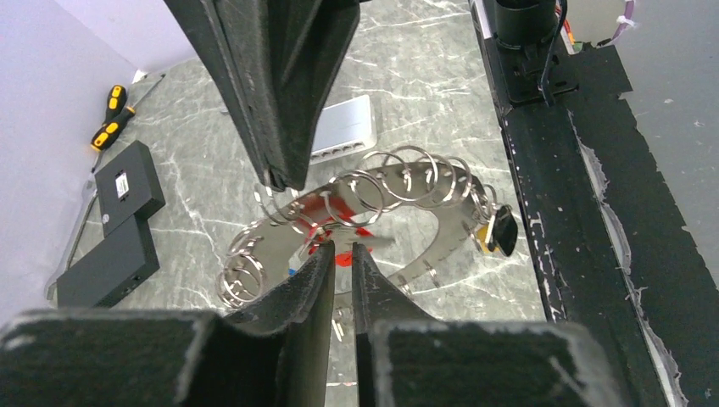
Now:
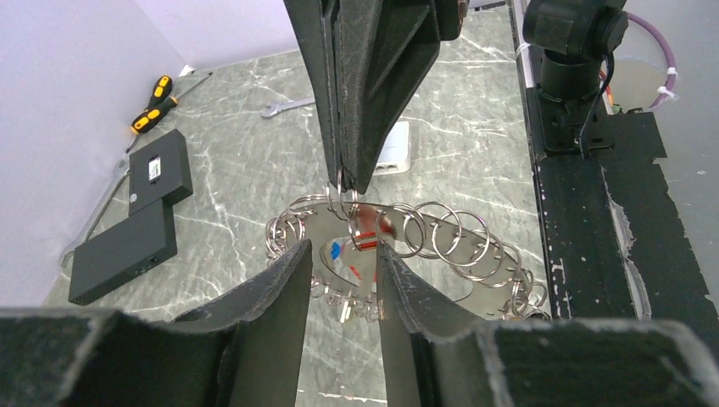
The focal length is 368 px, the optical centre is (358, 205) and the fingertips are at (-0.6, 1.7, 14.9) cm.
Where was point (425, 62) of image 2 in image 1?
[346, 30]
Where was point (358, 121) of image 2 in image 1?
[273, 112]
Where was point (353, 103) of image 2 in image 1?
[261, 92]
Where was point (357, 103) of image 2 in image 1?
[266, 92]
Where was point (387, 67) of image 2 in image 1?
[297, 44]
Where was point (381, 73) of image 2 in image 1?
[292, 52]
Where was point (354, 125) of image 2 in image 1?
[270, 117]
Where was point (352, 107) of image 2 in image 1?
[262, 97]
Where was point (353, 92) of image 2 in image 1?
[259, 80]
